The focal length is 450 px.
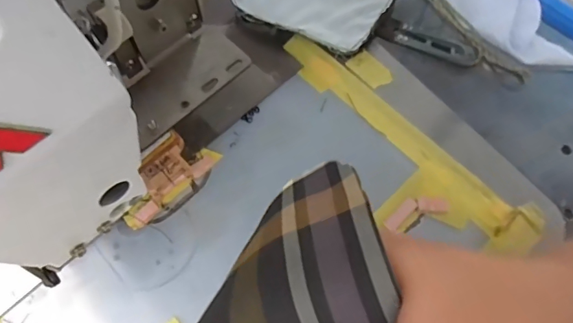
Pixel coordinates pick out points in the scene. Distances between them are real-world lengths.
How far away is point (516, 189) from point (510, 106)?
78 mm

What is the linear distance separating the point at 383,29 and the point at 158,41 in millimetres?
206

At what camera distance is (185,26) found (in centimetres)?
35.2

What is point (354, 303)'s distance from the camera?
15.4 centimetres

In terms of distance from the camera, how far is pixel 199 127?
1.212 feet

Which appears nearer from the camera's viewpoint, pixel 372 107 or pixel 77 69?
pixel 77 69

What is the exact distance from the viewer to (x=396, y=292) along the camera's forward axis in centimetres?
15.0

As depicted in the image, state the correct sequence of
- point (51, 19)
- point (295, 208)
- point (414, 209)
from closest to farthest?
point (51, 19) → point (295, 208) → point (414, 209)

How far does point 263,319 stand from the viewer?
16.4 centimetres

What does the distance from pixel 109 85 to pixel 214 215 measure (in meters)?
0.197

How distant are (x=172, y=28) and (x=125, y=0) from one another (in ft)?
0.143

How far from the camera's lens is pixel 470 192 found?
0.354 metres

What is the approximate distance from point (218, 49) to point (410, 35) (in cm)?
17.8

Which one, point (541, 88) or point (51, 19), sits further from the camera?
point (541, 88)

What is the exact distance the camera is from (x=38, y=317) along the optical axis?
31.7 centimetres

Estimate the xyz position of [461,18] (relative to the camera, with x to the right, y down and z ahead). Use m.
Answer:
(0.160, -0.131, 0.411)

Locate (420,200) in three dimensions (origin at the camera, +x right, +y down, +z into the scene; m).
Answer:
(0.102, 0.029, 0.350)

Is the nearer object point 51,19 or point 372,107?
point 51,19

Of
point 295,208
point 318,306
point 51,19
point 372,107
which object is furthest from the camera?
point 372,107

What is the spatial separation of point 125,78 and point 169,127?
0.057 m

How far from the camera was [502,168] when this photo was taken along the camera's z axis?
362 millimetres

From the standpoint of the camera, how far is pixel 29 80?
0.455 feet

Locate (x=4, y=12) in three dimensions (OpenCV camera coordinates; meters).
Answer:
(-0.079, -0.041, 0.120)
